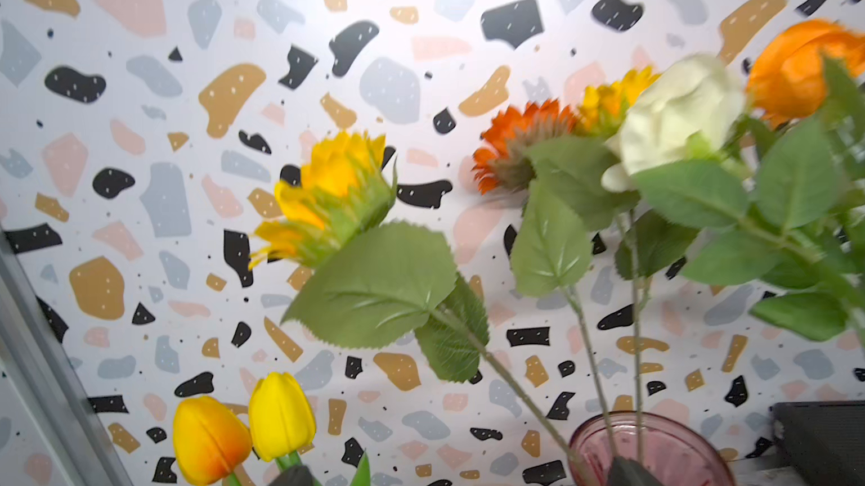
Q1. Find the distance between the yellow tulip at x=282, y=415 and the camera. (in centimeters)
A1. I'd say 20.3 centimeters.

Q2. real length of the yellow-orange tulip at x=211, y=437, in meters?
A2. I'd guess 0.042 meters.

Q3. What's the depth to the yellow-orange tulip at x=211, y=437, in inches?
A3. Roughly 7.6 inches.

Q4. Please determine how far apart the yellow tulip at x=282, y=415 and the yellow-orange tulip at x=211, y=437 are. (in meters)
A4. Around 0.034 meters, point to point.

